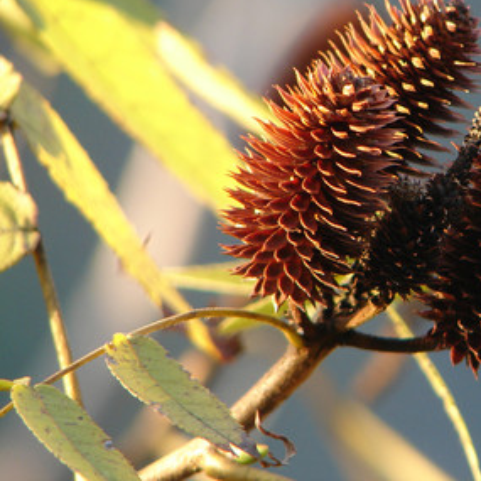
Give me the range from the camera to the green leaf at x=95, y=198. Measure in centimeters. Round it. Format: JSON
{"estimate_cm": 17}
Give me the direct distance from the green leaf at x=95, y=198 to the small leaflet at x=174, y=392. Measure in centimeters. Round it. Format: JSON
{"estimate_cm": 4}
